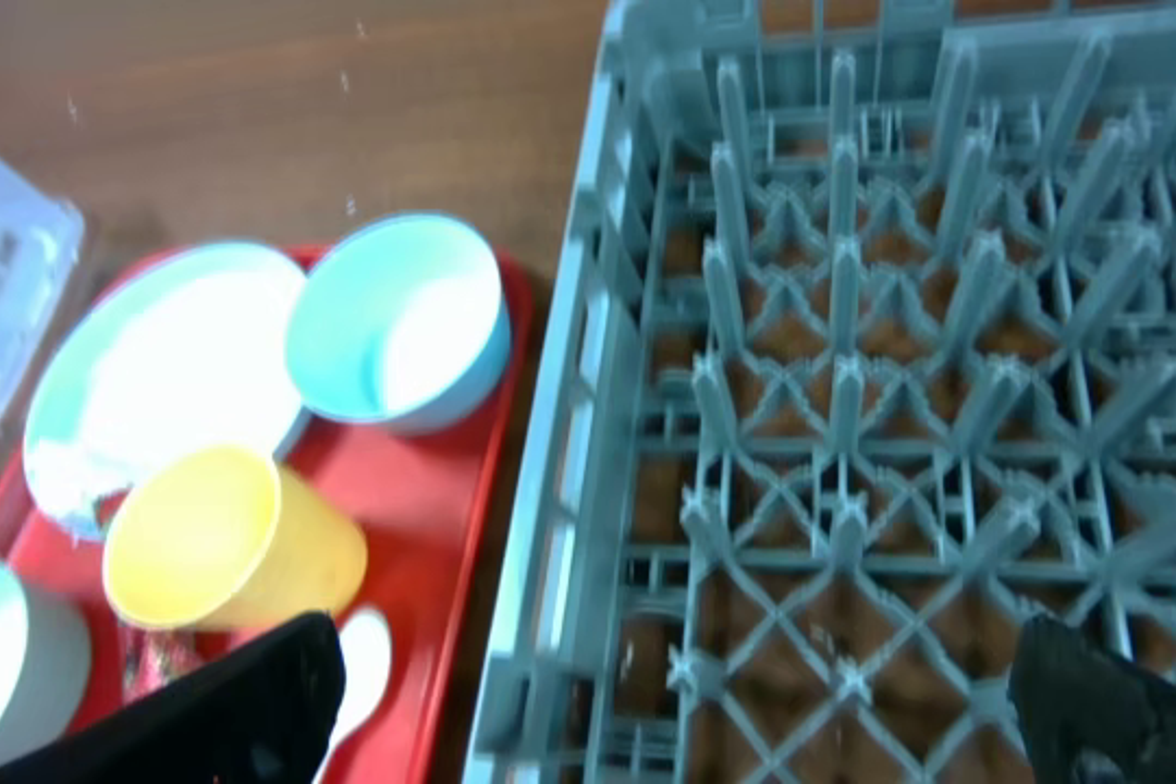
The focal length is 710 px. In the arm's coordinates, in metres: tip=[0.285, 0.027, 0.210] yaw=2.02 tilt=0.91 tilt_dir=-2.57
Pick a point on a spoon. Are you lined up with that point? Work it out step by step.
Spoon: at (366, 641)
Spot straight below the gripper: (760, 718)
Error right in the picture: about -0.183 m
Error up in the picture: about 0.032 m
Picture right, in the arm's axes = (cos(yaw), sin(yaw)) = (cos(2.02), sin(2.02)) = (-0.434, 0.901)
Picture up, in the arm's axes = (-sin(yaw), cos(yaw)) = (-0.901, -0.434)
Move = error right * picture right + error up * picture up = -0.183 * (-0.434, 0.901) + 0.032 * (-0.901, -0.434) = (0.051, -0.179) m
Goal = tip + move = (0.285, 0.027) + (0.051, -0.179) = (0.336, -0.152) m
Length of the move = sqrt(0.051^2 + (-0.179)^2) = 0.186 m
Lined up (within 0.02 m)? 0.186 >= 0.02, so no
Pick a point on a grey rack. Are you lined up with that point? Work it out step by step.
Grey rack: at (854, 467)
Spot straight below the gripper: (760, 718)
Error right in the picture: about 0.047 m
Error up in the picture: about 0.103 m
Picture right, in the arm's axes = (cos(yaw), sin(yaw)) = (cos(2.02), sin(2.02)) = (-0.434, 0.901)
Picture up, in the arm's axes = (-sin(yaw), cos(yaw)) = (-0.901, -0.434)
Move = error right * picture right + error up * picture up = 0.047 * (-0.434, 0.901) + 0.103 * (-0.901, -0.434) = (-0.113, -0.002) m
Goal = tip + move = (0.285, 0.027) + (-0.113, -0.002) = (0.172, 0.025) m
Length of the move = sqrt((-0.113)^2 + (-0.002)^2) = 0.113 m
Lined up (within 0.02 m)? 0.113 >= 0.02, so no
